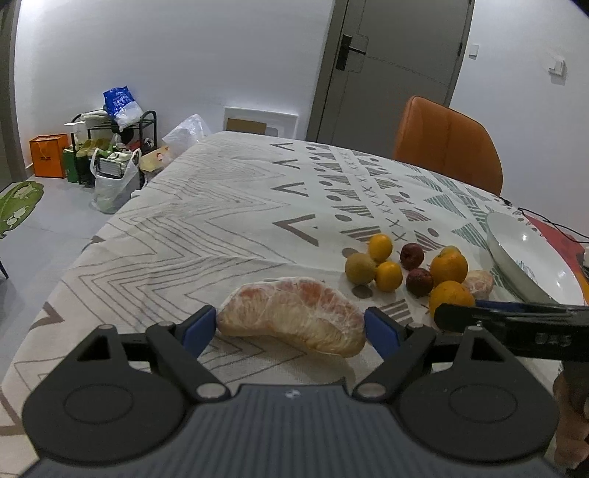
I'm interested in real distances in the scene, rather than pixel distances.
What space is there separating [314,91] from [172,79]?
890mm

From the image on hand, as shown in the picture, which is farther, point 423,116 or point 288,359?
point 423,116

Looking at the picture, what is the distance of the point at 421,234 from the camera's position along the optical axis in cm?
29.4

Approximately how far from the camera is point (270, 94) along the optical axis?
57.87 inches

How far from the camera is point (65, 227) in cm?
121.1

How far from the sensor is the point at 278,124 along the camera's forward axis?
156.5 cm

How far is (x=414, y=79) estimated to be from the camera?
1.360 metres

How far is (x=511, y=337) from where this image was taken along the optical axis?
10.6cm

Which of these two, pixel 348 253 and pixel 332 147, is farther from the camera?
pixel 332 147

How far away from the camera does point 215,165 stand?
35.1 cm

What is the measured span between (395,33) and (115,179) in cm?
184.6

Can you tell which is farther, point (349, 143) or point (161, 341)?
point (349, 143)

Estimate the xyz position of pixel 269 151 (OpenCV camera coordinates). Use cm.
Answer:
(-3.7, -15.1, 42.3)

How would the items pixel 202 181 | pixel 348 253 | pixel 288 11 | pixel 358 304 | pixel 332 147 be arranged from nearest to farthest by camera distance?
1. pixel 358 304
2. pixel 348 253
3. pixel 202 181
4. pixel 332 147
5. pixel 288 11

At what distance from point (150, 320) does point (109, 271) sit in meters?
0.059

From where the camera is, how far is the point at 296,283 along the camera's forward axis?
0.153 meters

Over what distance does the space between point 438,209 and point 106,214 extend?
1.681 metres

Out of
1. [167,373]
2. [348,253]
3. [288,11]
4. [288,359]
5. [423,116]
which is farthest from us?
[288,11]

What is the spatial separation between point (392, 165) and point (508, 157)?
1.026 metres

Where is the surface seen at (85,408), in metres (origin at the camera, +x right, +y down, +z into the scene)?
(-0.048, 0.038, 0.041)

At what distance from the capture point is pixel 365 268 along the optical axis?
0.698 ft

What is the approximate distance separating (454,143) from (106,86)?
2046mm

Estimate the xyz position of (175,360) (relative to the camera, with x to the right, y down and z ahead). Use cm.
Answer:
(-3.4, 3.4, 7.1)
